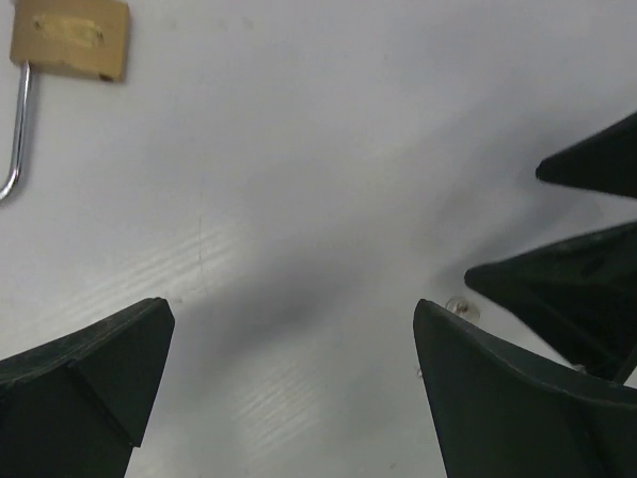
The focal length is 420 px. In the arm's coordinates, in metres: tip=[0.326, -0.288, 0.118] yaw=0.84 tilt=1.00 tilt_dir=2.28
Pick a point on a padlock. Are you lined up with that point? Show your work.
Padlock: at (77, 37)
Going straight down, the gripper lands at: (262, 303)
Offset right in the picture: about -0.108 m
Offset up in the picture: about 0.146 m
Picture right, in the arm's axes = (cos(yaw), sin(yaw)) = (cos(0.84), sin(0.84)) = (0.667, 0.745)
Picture up, in the arm's axes = (-sin(yaw), cos(yaw)) = (-0.745, 0.667)
Move = offset right * picture right + offset up * picture up = -0.108 * (0.667, 0.745) + 0.146 * (-0.745, 0.667) = (-0.181, 0.017) m
Target = tip + move = (0.326, -0.288) + (-0.181, 0.017) = (0.145, -0.271) m
Length of the move = sqrt((-0.181)^2 + 0.017^2) = 0.182 m
Lined up (within 0.02 m)? 0.182 >= 0.02, so no
